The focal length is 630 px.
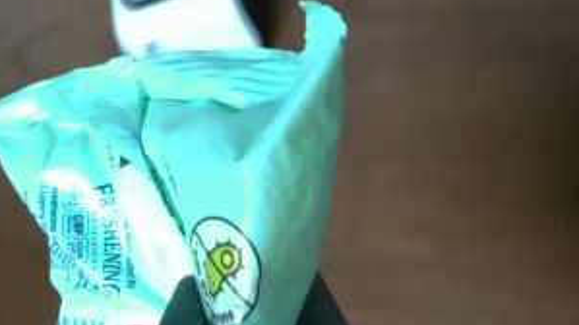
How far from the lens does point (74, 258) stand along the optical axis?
0.11 meters

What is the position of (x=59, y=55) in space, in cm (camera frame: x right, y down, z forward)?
(-19.5, -9.1, 51.1)

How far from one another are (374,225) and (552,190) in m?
0.09

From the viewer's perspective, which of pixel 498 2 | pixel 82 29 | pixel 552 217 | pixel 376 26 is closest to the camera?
pixel 552 217

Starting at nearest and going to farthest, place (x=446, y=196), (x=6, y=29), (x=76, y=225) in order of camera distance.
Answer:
(x=76, y=225) < (x=446, y=196) < (x=6, y=29)

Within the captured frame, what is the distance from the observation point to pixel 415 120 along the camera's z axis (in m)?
0.36

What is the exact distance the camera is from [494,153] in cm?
33.8

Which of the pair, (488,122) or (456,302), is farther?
(488,122)

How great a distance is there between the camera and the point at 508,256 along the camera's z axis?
31.6 centimetres

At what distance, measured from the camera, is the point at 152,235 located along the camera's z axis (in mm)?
104

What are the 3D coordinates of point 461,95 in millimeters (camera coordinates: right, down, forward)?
(95, -38, 357)

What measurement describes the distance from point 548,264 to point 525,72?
10.4cm

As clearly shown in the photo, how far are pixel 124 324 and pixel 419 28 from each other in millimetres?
313

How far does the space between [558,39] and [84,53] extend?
0.35 meters

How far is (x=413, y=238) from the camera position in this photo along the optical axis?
0.34 metres

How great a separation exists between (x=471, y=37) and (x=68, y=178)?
0.30m

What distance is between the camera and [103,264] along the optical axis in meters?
0.11

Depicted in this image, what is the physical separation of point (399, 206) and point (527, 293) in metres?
0.07

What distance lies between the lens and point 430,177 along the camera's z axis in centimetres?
34.6

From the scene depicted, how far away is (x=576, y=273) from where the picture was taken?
302mm

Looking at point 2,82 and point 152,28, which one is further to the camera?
point 2,82

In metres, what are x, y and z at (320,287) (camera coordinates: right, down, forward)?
(0.004, 0.017, 0.089)

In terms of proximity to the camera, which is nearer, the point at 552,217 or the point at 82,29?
the point at 552,217
